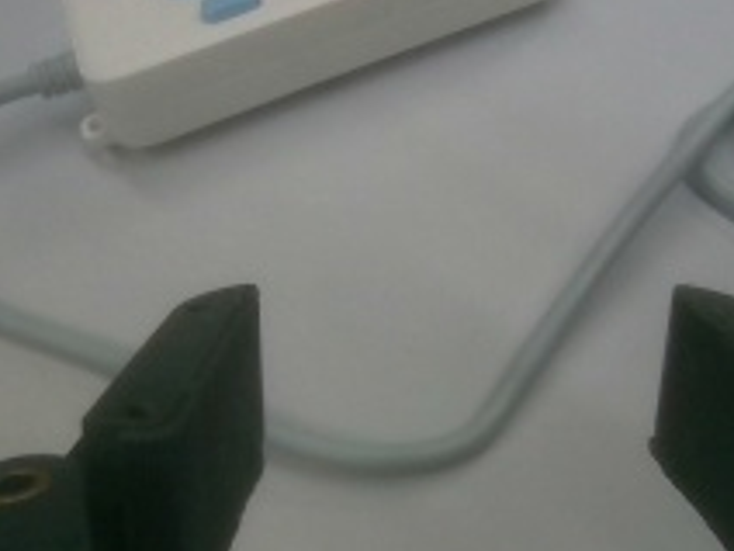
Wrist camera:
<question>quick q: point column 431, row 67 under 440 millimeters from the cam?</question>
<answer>Yes</answer>
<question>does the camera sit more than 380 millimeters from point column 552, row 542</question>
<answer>No</answer>
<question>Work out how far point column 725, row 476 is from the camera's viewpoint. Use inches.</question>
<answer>3.3 inches</answer>
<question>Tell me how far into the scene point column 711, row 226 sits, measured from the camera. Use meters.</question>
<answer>0.214 meters</answer>
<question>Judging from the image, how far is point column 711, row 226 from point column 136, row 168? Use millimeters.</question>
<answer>183 millimeters</answer>
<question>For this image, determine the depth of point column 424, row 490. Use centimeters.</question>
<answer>18.6 centimeters</answer>
